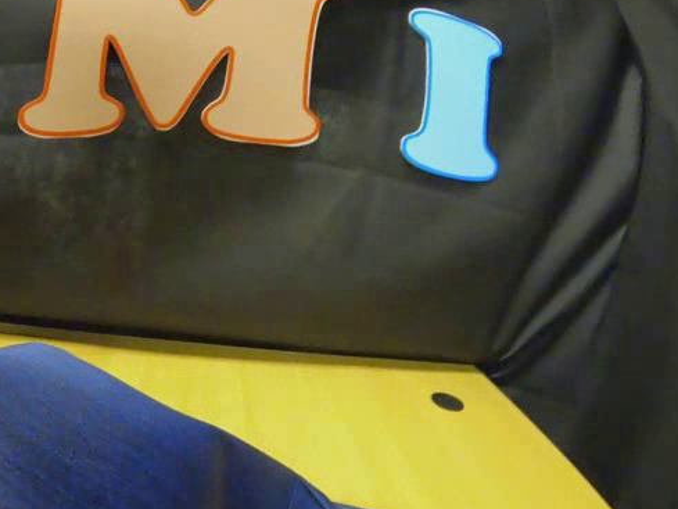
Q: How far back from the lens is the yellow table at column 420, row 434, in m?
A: 0.526 meters
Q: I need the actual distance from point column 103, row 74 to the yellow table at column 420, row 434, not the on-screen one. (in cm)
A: 62.4 centimeters
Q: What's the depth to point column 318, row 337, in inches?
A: 26.0 inches
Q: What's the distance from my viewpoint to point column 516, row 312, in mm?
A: 778 millimeters
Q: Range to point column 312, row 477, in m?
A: 0.397 meters
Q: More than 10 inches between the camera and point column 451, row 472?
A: Yep
